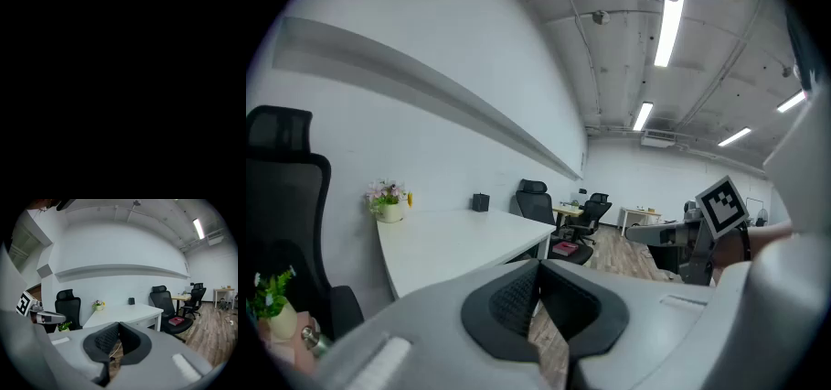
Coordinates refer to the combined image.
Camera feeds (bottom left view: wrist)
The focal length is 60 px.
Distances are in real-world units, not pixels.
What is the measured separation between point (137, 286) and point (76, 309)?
1174 millimetres

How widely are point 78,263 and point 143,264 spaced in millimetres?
1187

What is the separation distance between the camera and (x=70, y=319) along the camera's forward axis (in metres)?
0.673

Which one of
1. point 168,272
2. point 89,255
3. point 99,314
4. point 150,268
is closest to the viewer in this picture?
point 99,314

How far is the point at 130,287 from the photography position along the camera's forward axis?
1.093 metres

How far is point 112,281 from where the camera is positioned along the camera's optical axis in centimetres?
101.1

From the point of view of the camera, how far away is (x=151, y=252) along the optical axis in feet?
3.518

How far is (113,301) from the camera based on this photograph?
1.015m

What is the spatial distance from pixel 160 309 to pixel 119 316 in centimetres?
45.7

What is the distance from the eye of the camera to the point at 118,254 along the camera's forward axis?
874mm

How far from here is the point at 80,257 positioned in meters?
0.723

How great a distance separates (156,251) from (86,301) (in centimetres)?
204.4

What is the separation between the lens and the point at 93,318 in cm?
54.6

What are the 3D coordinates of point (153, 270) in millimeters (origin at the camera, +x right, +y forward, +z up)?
(891, 1252, 600)

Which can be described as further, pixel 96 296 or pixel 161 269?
pixel 161 269

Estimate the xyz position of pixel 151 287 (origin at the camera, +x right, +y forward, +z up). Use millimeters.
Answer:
(768, 1220, 147)

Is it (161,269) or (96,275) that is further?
(161,269)
